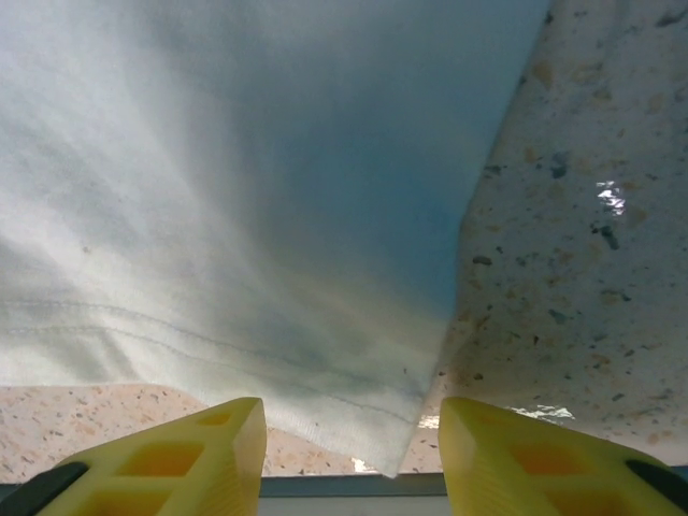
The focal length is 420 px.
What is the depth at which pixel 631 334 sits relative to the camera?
7.7 cm

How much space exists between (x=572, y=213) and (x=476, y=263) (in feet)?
0.059

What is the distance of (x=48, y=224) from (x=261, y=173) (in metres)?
0.057

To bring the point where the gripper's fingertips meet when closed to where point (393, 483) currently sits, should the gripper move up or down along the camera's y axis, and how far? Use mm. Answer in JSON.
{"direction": "down", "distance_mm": 23}

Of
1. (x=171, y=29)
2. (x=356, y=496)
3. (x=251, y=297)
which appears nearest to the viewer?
(x=171, y=29)

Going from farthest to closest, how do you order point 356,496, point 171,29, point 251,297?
point 356,496
point 251,297
point 171,29

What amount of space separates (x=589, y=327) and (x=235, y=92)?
78 millimetres

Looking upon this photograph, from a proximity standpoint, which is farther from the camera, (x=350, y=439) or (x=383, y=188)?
(x=350, y=439)

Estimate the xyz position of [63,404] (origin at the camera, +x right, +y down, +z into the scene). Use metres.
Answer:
(-0.086, 0.044, 0.128)

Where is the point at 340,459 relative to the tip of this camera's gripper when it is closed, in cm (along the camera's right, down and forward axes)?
(-0.3, 1.7, 1.7)

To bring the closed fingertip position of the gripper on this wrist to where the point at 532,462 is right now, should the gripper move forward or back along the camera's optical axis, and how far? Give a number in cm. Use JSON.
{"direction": "back", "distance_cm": 2.2}

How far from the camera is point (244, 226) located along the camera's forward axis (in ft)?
0.282

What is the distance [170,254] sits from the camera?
0.093 m

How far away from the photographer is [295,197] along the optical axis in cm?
8.1

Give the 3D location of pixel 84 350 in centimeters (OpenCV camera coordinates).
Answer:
(-7.1, 2.4, 11.4)

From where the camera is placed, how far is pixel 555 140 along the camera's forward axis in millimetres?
66

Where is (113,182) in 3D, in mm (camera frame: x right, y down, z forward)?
(-49, -17, 88)

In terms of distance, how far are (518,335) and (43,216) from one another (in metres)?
0.108

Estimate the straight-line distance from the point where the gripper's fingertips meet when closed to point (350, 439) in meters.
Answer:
0.016

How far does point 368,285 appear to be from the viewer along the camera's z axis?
8.5cm

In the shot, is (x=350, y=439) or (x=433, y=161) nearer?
(x=433, y=161)

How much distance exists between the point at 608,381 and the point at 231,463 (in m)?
0.073

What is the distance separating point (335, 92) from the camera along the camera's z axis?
71 mm

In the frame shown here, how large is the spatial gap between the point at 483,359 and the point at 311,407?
0.143ft

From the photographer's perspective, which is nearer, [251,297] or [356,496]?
[251,297]

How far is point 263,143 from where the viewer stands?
3.04 inches

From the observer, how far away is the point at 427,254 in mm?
79
